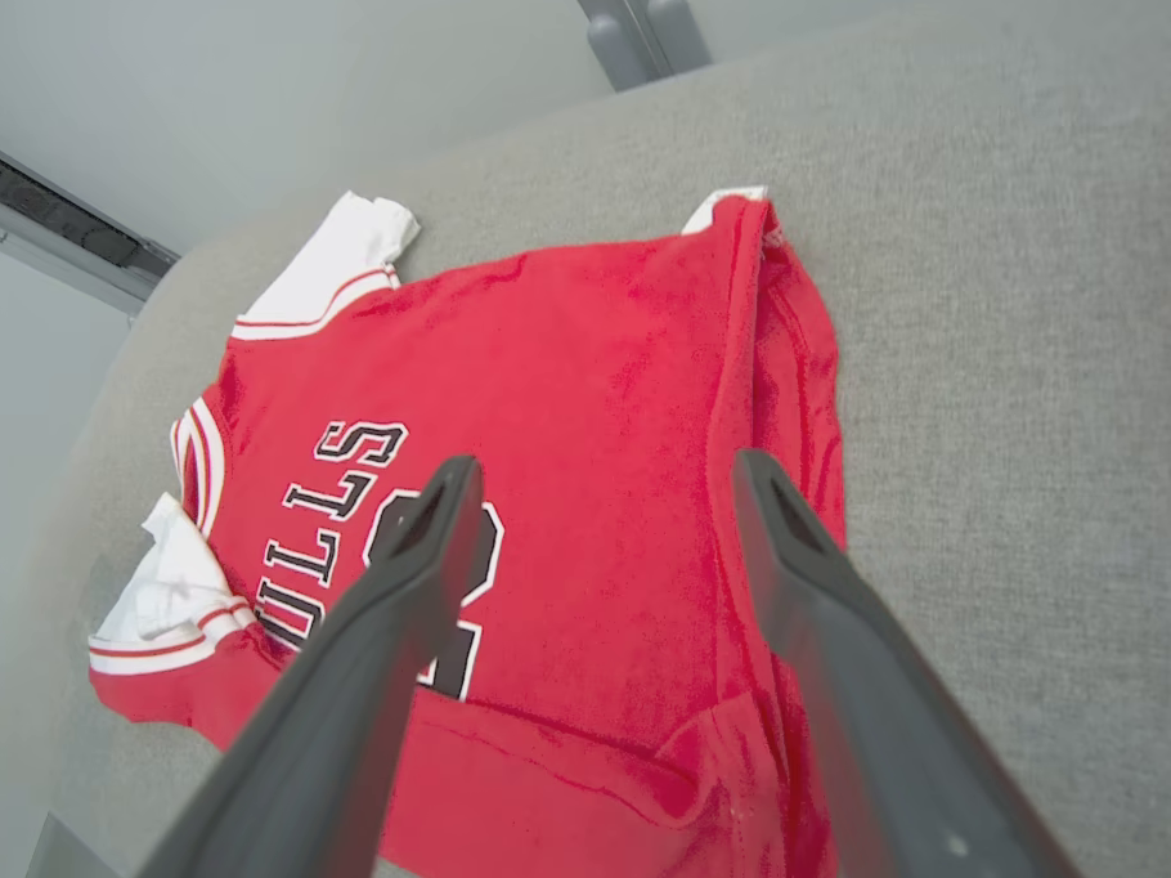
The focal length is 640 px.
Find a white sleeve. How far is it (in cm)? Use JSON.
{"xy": [341, 268], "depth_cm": 41.2}
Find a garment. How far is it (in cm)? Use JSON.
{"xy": [592, 364], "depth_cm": 27.8}
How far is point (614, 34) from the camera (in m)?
0.657
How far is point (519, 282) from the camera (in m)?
0.320
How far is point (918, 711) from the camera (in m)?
0.062
